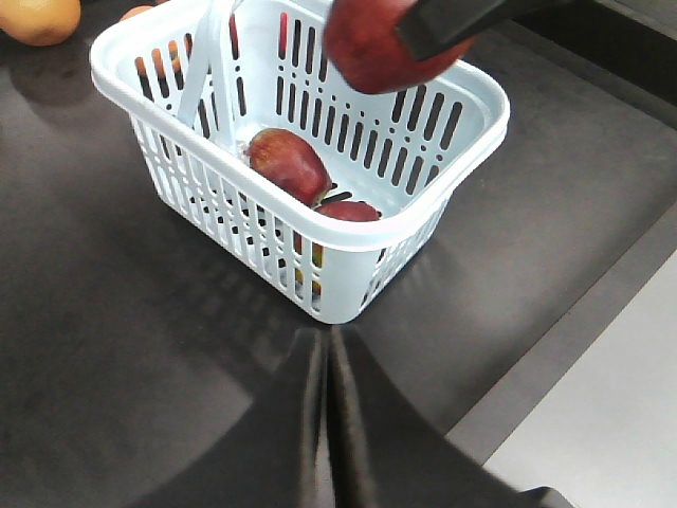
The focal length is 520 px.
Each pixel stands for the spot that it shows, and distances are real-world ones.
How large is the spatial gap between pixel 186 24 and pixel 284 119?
0.137m

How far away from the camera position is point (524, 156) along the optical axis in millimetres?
551

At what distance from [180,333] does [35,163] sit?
24.3 centimetres

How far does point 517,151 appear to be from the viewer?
0.553 meters

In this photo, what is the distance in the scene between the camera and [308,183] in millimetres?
430

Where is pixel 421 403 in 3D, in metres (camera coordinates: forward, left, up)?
(0.375, -0.067, -0.122)

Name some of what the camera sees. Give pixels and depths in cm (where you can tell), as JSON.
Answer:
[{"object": "basket", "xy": [316, 249]}, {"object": "held apple", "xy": [370, 48], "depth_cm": 24.6}]

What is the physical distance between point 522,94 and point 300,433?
2.040 ft

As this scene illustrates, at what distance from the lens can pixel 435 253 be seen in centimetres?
46.2

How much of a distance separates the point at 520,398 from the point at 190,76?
1.020ft

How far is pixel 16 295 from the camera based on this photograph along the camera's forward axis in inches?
15.99

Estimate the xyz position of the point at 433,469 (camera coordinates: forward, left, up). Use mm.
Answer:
(65, -13, -29)

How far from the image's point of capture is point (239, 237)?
0.390m

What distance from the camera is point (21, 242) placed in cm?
43.9

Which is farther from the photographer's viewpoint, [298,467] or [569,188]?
[569,188]

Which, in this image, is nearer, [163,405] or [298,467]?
[298,467]

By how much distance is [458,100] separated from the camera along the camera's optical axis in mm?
388

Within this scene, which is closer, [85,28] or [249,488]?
[249,488]
